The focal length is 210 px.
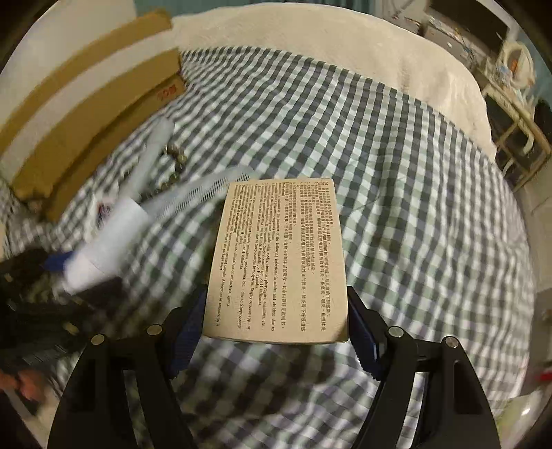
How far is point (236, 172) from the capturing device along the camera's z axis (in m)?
0.186

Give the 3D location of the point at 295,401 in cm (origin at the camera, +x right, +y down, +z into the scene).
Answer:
(1.3, 10.8, 10.4)

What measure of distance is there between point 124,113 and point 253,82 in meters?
0.175

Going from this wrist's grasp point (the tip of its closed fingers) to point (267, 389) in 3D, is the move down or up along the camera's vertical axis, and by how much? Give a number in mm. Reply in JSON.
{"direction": "down", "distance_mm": 62}

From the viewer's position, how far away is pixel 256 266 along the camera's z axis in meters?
0.111

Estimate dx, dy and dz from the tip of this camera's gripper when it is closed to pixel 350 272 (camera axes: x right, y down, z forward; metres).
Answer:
(0.054, -0.007, 0.020)

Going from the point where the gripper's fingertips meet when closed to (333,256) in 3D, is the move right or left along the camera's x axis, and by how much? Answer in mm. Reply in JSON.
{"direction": "right", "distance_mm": 29}

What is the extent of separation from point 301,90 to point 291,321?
26.2cm

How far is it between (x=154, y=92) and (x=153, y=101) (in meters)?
0.012

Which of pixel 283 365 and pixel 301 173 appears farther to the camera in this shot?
pixel 301 173

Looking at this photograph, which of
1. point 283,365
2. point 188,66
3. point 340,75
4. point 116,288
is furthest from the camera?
point 188,66

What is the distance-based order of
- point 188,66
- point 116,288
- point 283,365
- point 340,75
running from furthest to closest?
point 188,66, point 340,75, point 116,288, point 283,365

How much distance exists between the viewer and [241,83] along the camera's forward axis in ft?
0.796

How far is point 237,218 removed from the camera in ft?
0.426

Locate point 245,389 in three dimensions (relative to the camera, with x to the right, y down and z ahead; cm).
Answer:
(-1.9, 9.8, 10.7)

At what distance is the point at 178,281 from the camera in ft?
0.480

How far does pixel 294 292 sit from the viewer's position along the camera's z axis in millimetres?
101

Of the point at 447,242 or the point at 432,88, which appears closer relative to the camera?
the point at 447,242

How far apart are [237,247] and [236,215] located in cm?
2.3

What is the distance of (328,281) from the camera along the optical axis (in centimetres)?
10.3

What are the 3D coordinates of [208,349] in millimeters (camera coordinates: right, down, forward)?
(-44, 77, 121)

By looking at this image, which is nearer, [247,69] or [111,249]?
[111,249]

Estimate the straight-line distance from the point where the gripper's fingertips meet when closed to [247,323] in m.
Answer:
0.037

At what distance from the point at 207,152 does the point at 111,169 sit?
0.128m

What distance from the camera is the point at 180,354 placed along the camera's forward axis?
67 millimetres

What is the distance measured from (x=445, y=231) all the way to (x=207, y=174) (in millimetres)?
231

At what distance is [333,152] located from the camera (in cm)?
19.5
